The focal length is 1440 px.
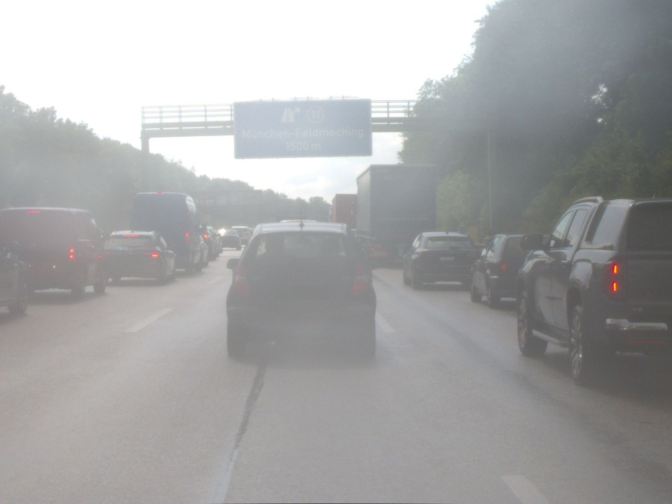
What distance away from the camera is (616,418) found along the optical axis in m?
11.7

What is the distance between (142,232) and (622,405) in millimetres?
26272

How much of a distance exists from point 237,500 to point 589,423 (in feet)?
13.5

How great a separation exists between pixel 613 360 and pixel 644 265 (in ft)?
3.47

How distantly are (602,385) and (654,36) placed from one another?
49871 millimetres

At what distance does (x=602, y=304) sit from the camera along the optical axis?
12723mm

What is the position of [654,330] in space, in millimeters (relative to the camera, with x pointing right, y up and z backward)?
(2781, -684, -12589)

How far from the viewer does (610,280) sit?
1297 centimetres

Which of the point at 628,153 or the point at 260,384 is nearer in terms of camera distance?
the point at 260,384

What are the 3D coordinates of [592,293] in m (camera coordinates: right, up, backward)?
(2.24, -0.36, -12.57)

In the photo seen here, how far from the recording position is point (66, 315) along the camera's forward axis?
80.8 ft

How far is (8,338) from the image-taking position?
1939cm

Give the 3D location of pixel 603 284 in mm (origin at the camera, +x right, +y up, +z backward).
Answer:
(2380, -289, -12831)

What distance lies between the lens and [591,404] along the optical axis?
12.7 metres

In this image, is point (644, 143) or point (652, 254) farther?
point (644, 143)

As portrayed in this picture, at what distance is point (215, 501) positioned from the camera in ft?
26.1

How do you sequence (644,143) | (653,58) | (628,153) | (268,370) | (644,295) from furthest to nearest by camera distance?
(628,153) > (644,143) > (653,58) > (268,370) > (644,295)

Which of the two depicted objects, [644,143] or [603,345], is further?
[644,143]

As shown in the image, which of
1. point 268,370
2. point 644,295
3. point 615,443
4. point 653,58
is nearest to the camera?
point 615,443

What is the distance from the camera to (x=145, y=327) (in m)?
21.5

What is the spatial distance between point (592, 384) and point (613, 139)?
63.9 m

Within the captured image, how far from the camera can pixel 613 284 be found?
12.8 meters

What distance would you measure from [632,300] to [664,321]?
0.32 meters
